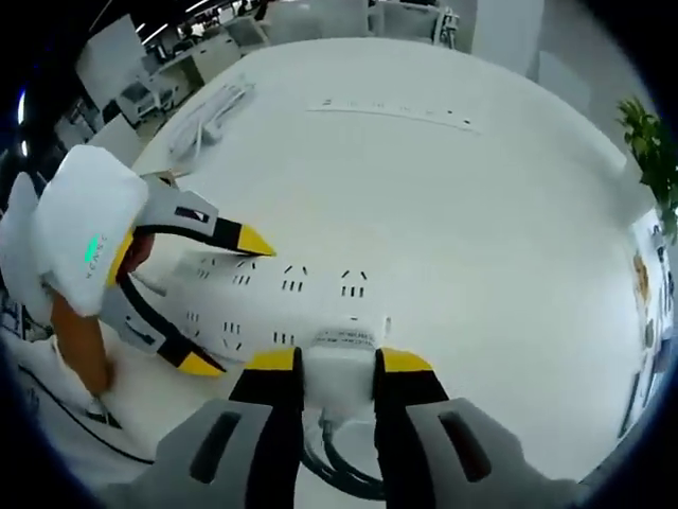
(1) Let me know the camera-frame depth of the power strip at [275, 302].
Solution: Approximately 161 millimeters.
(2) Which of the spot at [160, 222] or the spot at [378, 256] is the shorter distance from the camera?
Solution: The spot at [160, 222].
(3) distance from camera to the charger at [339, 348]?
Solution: Approximately 96 millimeters.
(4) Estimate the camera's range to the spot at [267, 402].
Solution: Approximately 61 millimeters.
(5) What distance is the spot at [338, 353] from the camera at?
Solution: Approximately 92 millimeters.
